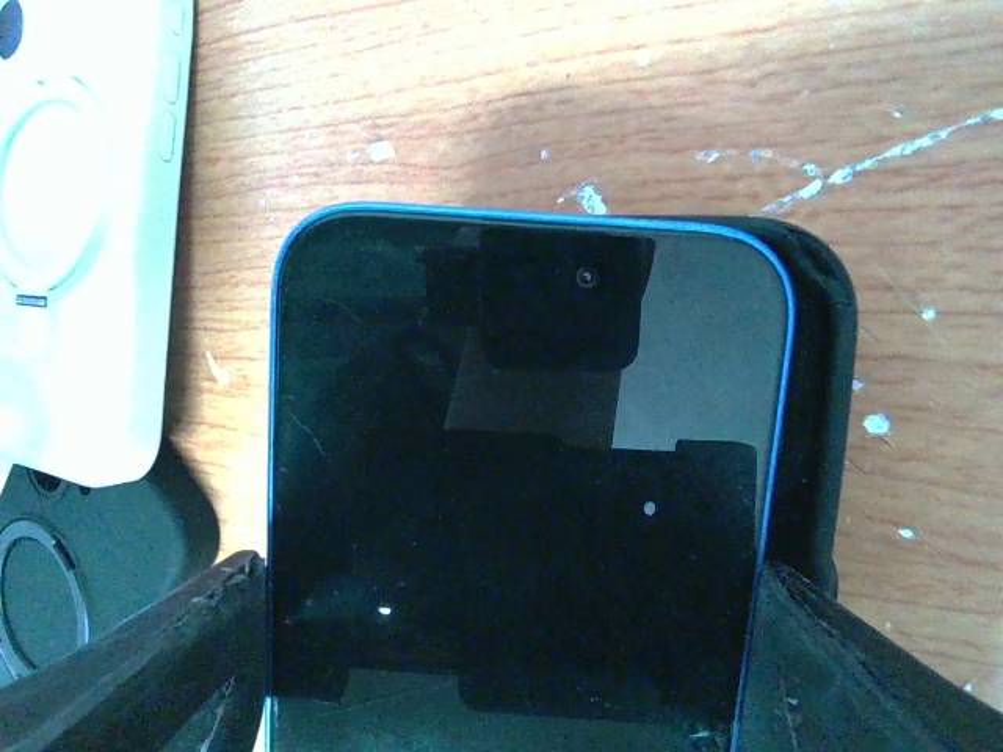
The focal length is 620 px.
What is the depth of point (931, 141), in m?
0.085
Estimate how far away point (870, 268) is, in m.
0.089
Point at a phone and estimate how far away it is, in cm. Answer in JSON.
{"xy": [527, 406], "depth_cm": 8.6}
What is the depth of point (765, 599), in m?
0.087
